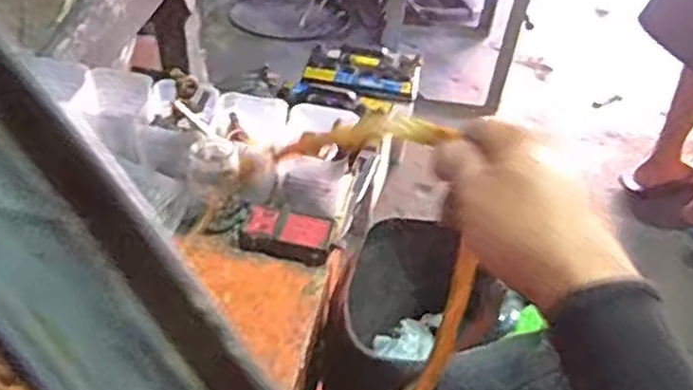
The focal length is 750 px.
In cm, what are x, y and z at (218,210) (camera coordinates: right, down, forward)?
(-15.1, 1.8, 87.4)

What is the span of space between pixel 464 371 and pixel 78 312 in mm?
861

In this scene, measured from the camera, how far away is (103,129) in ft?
3.042

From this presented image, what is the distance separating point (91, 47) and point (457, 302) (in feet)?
2.757

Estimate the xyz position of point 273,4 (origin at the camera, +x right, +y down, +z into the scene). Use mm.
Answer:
(-227, -586, 2298)

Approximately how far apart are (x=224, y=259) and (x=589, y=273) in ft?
1.859

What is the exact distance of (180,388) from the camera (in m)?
0.124

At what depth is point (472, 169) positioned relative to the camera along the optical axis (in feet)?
1.435

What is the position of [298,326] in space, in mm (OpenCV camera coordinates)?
(-53, 141, 804)

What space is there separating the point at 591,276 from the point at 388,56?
54.51 inches

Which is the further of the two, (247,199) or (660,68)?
(660,68)

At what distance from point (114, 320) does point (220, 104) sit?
0.849 m

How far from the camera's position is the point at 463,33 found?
226.9 centimetres

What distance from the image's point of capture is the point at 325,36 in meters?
2.224

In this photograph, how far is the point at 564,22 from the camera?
232.1cm

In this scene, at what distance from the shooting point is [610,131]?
196.3cm

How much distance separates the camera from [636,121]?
1993mm

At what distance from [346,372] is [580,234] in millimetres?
518

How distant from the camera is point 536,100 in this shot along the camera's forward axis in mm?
2043
